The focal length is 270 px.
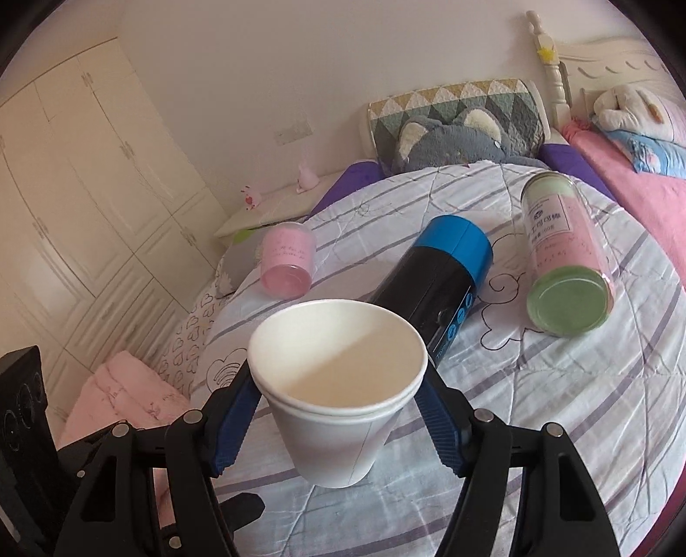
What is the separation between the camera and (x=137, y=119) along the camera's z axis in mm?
1244

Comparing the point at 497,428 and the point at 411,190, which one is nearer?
the point at 497,428

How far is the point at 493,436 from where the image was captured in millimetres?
60

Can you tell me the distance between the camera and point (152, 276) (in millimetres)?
1480

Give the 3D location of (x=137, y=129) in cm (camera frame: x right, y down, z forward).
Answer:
(-143.7, -109.9, 126.8)

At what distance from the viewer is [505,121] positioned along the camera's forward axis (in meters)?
0.682

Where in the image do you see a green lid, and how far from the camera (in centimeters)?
(563, 272), 11.4 centimeters

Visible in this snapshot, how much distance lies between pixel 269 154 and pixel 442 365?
5.166 ft

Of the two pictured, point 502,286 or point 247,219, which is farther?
point 247,219

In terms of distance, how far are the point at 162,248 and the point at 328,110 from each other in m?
1.378

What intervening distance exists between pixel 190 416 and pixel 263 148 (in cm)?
163.5

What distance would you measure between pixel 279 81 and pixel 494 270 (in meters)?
1.382

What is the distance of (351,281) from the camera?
10.87 inches

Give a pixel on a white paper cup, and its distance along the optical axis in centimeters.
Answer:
(341, 389), 9.1 centimeters

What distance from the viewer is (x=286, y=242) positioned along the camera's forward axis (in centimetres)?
28.6

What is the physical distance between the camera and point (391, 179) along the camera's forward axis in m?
0.429

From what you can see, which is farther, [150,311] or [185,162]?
[185,162]

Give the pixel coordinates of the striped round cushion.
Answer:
[559,411]

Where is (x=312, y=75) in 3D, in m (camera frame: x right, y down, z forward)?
(-0.134, -0.966, 0.996)

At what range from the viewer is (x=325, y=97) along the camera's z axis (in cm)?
107.3
